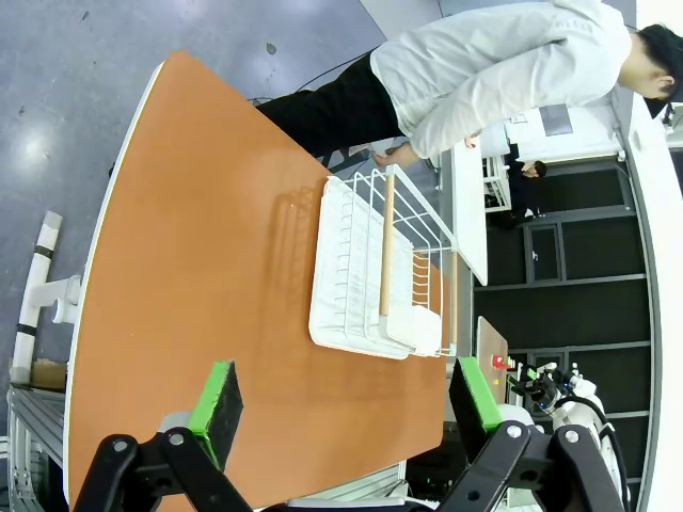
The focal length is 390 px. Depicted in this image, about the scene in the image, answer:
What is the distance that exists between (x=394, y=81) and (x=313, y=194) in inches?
15.02

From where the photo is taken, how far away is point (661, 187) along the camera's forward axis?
127.78 inches

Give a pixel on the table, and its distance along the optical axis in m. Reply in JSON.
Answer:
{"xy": [192, 268], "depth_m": 0.446}

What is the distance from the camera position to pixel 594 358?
3.56m

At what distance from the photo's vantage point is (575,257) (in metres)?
4.01

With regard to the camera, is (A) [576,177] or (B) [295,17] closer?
(B) [295,17]

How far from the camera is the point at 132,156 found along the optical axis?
38.2 centimetres

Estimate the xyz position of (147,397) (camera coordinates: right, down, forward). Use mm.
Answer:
(-211, 148, 368)

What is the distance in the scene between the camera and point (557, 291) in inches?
158.99

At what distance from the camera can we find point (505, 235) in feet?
15.21

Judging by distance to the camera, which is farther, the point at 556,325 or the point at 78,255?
the point at 556,325

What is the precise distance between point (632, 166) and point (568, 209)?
1021mm

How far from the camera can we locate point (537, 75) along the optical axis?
26.19 inches

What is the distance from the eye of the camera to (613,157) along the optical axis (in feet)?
12.63

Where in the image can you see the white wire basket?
(369, 272)

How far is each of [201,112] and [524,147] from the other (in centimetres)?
487.5

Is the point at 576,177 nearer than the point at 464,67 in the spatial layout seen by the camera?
No

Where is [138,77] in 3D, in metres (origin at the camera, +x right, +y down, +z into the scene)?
(-0.800, -0.727, 1.258)

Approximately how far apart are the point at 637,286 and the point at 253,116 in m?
4.54
